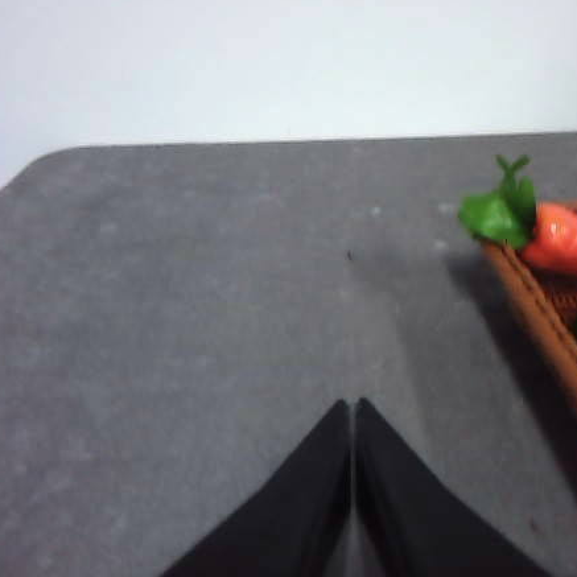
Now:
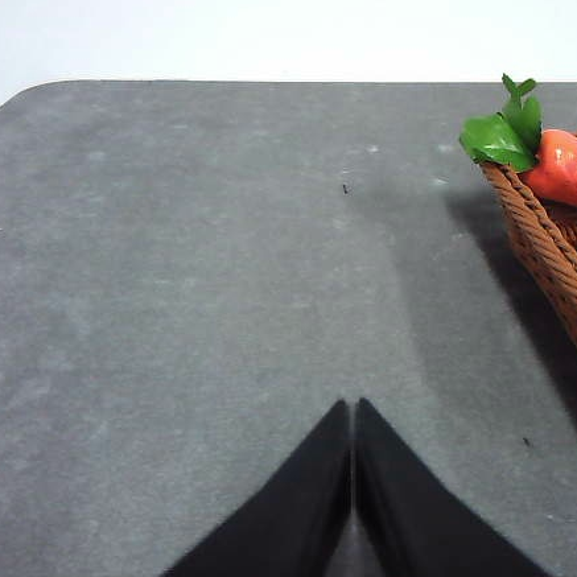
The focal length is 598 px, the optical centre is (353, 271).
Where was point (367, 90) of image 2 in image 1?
[369, 147]
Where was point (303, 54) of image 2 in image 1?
[305, 115]
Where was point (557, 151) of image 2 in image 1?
[553, 226]
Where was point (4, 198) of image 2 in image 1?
[22, 277]
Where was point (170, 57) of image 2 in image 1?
[178, 122]
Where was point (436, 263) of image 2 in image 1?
[440, 333]
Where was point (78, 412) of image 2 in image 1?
[98, 506]
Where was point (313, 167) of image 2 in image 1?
[318, 232]
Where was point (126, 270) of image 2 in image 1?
[140, 350]
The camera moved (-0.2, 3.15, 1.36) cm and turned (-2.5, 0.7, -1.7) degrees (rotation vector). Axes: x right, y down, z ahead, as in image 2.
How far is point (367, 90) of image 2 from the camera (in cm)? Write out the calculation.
Match in image 1: (369, 147)
Lens distortion: small
With the camera's turn undone = (369, 147) rotated by (2.5, -0.7, 1.7) degrees = (366, 120)
Disparity in y = 120 - 90 = 30 px
Pixels from centre = 120 - 271 = -151 px
Depth = (focal length × move down - pixels from centre × move ahead) / disparity = (598 × 3.15 - (-151) × 1.36) / 30 = (1883.7 - (-205.36)) / 30 = 2089.06 / 30 = 69.6 cm
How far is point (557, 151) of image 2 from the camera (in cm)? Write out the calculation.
Match in image 1: (553, 226)
Lens distortion: small
With the camera's turn undone = (553, 226) rotated by (2.5, -0.7, 1.7) degrees = (547, 206)
Disparity in y = 206 - 151 = 55 px
Pixels from centre = 206 - 271 = -65 px
Depth = (focal length × move down - pixels from centre × move ahead) / disparity = (598 × 3.15 - (-65) × 1.36) / 55 = (1883.7 - (-88.4)) / 55 = 1972.1 / 55 = 35.9 cm
